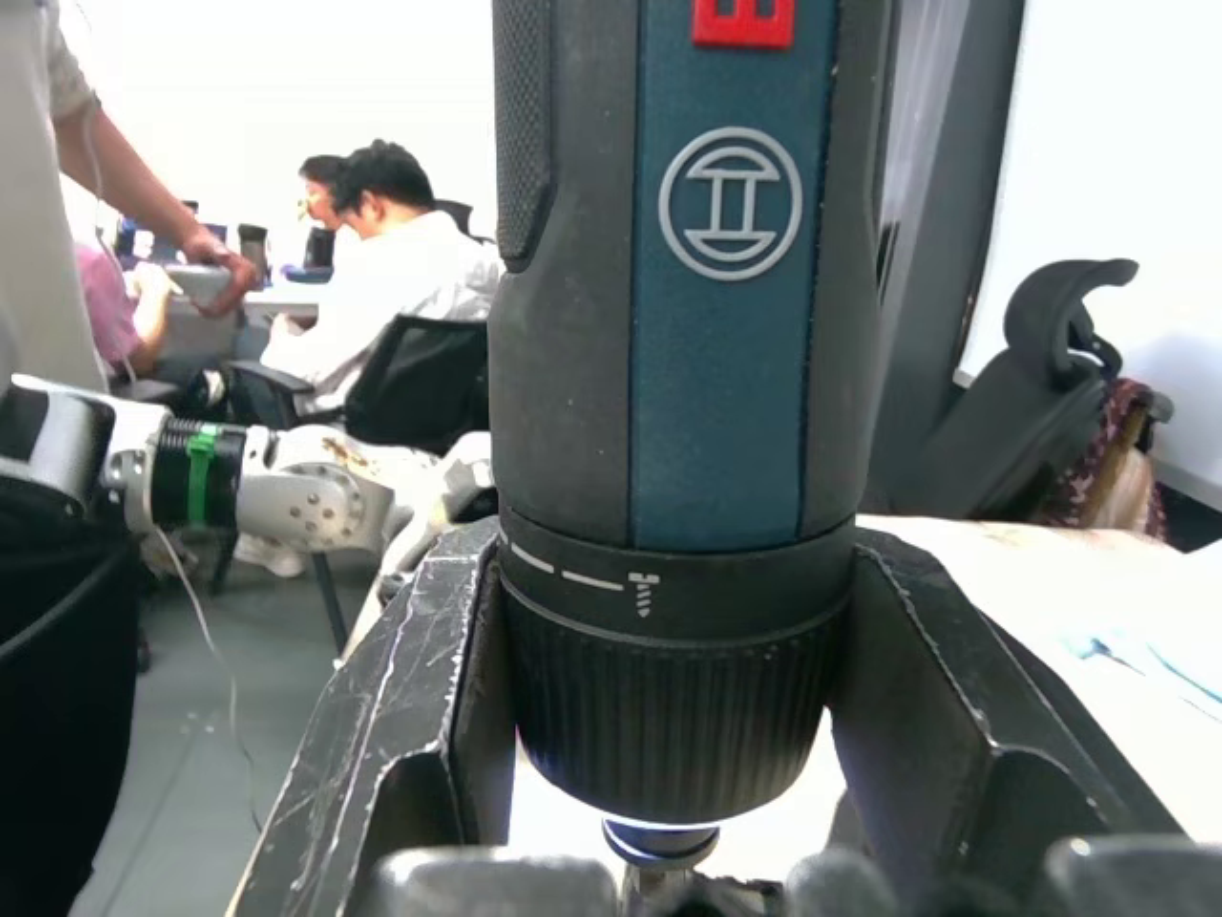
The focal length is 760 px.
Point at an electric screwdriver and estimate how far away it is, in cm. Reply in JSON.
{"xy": [684, 323], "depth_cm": 6.4}
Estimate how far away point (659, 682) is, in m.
0.073
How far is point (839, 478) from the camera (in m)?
0.072
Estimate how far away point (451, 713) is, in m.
0.060
